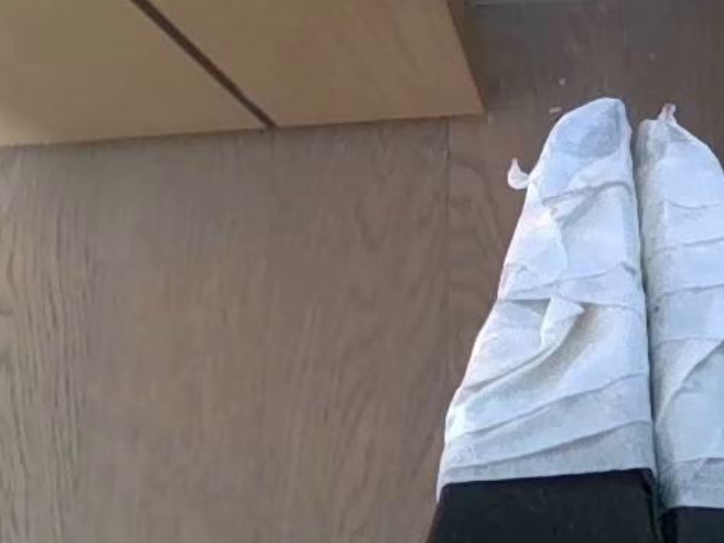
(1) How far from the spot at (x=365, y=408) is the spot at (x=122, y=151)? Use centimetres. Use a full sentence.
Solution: distance from the spot at (x=122, y=151) to the spot at (x=365, y=408) is roughly 27.3cm
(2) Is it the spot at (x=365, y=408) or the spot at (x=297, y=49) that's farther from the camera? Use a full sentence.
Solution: Comparing how far the spot at (x=365, y=408) and the spot at (x=297, y=49) are from the camera, the farther is the spot at (x=365, y=408).
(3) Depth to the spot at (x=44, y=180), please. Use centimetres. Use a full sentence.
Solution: The estimated depth of the spot at (x=44, y=180) from the camera is 80.3cm.
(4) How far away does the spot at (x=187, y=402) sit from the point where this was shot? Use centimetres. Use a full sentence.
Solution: Relative to the camera, the spot at (x=187, y=402) sits at a depth of 75.6cm.
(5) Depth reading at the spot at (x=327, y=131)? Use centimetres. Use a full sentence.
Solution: From the look of it, the spot at (x=327, y=131) is 77.3cm from the camera.
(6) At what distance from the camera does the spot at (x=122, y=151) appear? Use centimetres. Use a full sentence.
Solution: The distance from the camera to the spot at (x=122, y=151) is 79.5cm.
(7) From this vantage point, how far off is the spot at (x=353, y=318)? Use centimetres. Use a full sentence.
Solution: The spot at (x=353, y=318) lies at roughly 74.6cm from the camera.
